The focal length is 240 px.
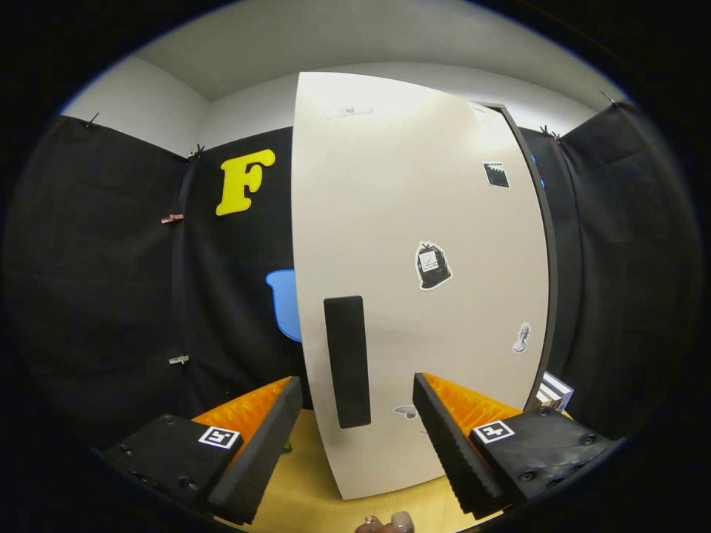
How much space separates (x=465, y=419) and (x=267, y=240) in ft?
2.68

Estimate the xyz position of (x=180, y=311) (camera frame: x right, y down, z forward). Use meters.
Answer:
(-0.700, 0.196, 0.770)

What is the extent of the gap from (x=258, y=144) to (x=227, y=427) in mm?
1087

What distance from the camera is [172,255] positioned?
0.79 meters

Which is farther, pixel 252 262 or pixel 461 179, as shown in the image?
pixel 252 262

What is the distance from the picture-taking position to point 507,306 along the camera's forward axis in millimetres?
251

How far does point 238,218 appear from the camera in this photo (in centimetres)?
81.6

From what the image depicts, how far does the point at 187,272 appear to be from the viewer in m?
0.81

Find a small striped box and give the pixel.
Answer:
(555, 390)

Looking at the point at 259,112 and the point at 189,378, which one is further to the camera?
the point at 259,112

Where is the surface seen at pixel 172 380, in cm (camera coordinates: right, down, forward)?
(-70.2, 48.6, 62.4)

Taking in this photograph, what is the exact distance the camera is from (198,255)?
32.01 inches

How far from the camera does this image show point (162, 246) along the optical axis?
74.5 centimetres

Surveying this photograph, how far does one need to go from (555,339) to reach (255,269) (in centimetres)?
120.9

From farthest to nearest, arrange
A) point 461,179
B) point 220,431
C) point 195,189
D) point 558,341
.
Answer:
point 195,189 > point 558,341 > point 461,179 > point 220,431

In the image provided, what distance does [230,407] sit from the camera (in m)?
0.09

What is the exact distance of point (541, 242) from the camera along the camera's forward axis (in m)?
0.26

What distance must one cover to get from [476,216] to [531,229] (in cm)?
9.5
